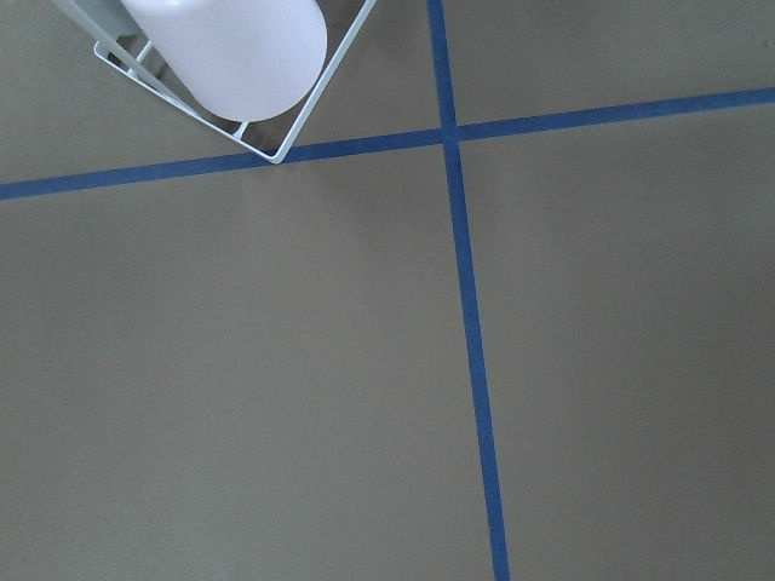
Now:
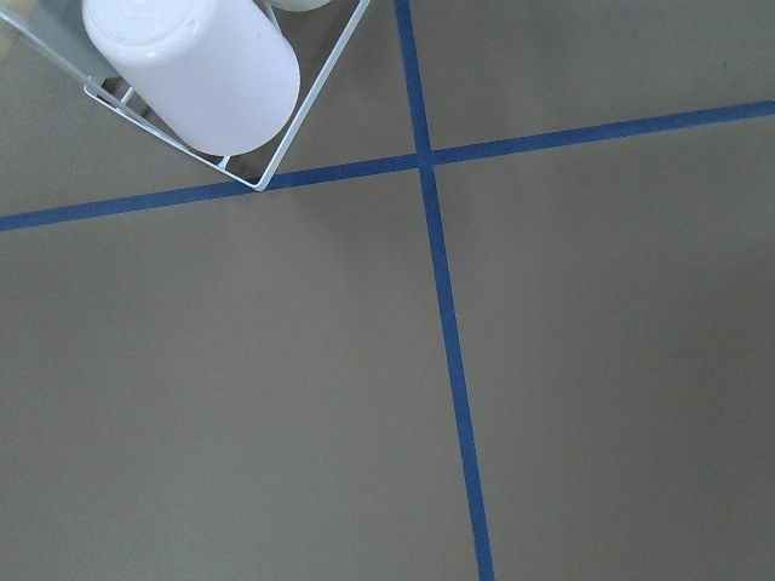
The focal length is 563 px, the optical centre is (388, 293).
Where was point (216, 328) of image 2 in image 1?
[227, 306]
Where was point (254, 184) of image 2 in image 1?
[271, 156]
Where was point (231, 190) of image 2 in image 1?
[246, 162]
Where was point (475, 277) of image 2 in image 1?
[498, 260]
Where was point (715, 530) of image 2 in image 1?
[737, 527]
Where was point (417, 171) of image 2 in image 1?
[441, 147]
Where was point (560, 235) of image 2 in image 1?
[588, 218]
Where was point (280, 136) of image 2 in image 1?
[300, 105]
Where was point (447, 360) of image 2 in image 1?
[467, 345]
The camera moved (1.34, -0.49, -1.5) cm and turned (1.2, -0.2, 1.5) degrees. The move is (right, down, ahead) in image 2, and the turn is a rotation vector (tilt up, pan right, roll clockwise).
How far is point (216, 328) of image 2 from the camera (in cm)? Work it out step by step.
Same point in image 1: (227, 306)
Lens distortion: small
With the camera's turn undone = (227, 306) rotated by (-1.2, 0.2, -1.5) degrees = (230, 322)
Parallax in x = 230 − 216 = 14 px
Pixels from centre = 230 − 388 = -158 px
Depth = (focal length × move right − pixels from centre × move ahead) ÷ parallax = (563 × 1.34 − (-158) × (-1.5)) ÷ 14 = (754.42 − 237) ÷ 14 = 517.42 ÷ 14 = 37.0 cm
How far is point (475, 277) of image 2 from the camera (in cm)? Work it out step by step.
Same point in image 1: (498, 260)
Lens distortion: small
With the camera's turn undone = (498, 260) rotated by (-1.2, 0.2, -1.5) degrees = (499, 269)
Parallax in x = 499 − 475 = 24 px
Pixels from centre = 499 − 388 = 111 px
Depth = (focal length × move right − pixels from centre × move ahead) ÷ parallax = (563 × 1.34 − 111 × (-1.5)) ÷ 24 = (754.42 − (-166.5)) ÷ 24 = 920.92 ÷ 24 = 38.4 cm
